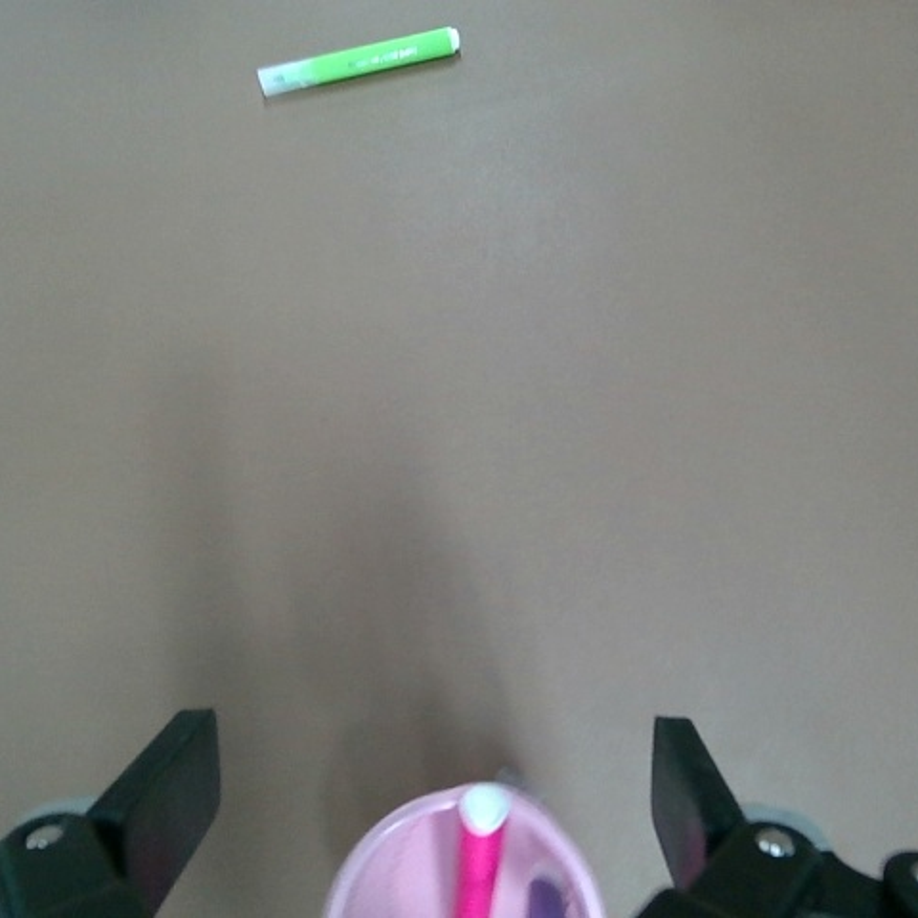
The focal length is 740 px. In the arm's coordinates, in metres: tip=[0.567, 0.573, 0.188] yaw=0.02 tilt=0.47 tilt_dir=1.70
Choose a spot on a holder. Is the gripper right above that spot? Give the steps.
Holder: pixel (377, 873)
Spot straight below the gripper: (488, 731)
Error right in the picture ≈ -0.035 m
Error up in the picture ≈ -0.045 m
Picture right, in the arm's axes = (cos(yaw), sin(yaw)) = (cos(0.02), sin(0.02)) = (1.000, 0.020)
Picture up, in the arm's axes = (-sin(yaw), cos(yaw)) = (-0.020, 1.000)
Move = error right * picture right + error up * picture up = -0.035 * (1.000, 0.020) + (-0.045) * (-0.020, 1.000) = (-0.034, -0.046) m
Goal = tip + move = (0.567, 0.573) + (-0.034, -0.046) = (0.533, 0.527) m
Distance to move = sqrt((-0.034)^2 + (-0.046)^2) = 0.057 m
Lined up (within 0.02 m)? 0.057 >= 0.02, so no
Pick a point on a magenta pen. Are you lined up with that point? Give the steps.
Magenta pen: pixel (480, 859)
Spot straight below the gripper: (488, 731)
Error right in the picture ≈ 0.000 m
Error up in the picture ≈ -0.041 m
Picture right, in the arm's axes = (cos(yaw), sin(yaw)) = (cos(0.02), sin(0.02)) = (1.000, 0.020)
Picture up, in the arm's axes = (-sin(yaw), cos(yaw)) = (-0.020, 1.000)
Move = error right * picture right + error up * picture up = 0.000 * (1.000, 0.020) + (-0.041) * (-0.020, 1.000) = (0.001, -0.041) m
Goal = tip + move = (0.567, 0.573) + (0.001, -0.041) = (0.568, 0.532) m
Distance to move = sqrt(0.001^2 + (-0.041)^2) = 0.041 m
Lined up (within 0.02 m)? 0.041 >= 0.02, so no
